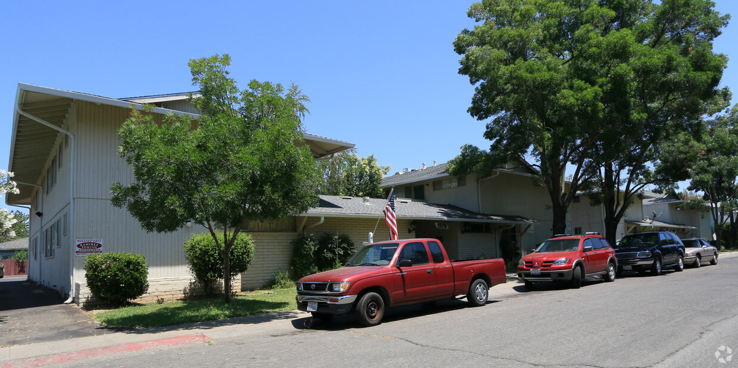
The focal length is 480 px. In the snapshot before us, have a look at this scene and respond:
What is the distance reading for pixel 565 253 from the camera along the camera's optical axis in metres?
15.6

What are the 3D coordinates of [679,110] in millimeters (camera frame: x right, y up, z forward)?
(14907, 3548, 22969)

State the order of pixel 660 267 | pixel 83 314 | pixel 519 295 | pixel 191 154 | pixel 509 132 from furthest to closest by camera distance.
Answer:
pixel 509 132 > pixel 660 267 > pixel 519 295 > pixel 83 314 > pixel 191 154

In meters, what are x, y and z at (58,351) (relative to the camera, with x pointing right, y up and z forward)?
(-5.29, -2.85, 8.14)

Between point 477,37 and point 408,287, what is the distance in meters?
17.5

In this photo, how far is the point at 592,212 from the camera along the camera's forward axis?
1422 inches

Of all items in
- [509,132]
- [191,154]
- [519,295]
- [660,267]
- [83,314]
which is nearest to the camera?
[191,154]

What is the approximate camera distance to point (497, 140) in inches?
921

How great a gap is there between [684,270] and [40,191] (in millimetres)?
30667

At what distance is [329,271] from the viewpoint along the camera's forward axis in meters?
10.3

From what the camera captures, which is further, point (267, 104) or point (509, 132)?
point (509, 132)

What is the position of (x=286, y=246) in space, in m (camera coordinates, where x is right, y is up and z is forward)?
(-3.05, -2.31, 17.64)

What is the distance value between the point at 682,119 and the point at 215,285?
23154mm

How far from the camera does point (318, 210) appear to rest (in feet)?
57.6

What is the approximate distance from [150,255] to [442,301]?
8962mm

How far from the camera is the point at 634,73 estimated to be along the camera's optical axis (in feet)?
66.3

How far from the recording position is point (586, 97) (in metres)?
19.1

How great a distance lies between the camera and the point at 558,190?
23.1 meters

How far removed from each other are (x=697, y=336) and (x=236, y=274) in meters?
12.1

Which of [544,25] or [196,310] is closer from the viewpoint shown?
[196,310]

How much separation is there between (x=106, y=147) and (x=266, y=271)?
21.5 ft

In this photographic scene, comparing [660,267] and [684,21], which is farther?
[684,21]

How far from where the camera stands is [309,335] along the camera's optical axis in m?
8.84
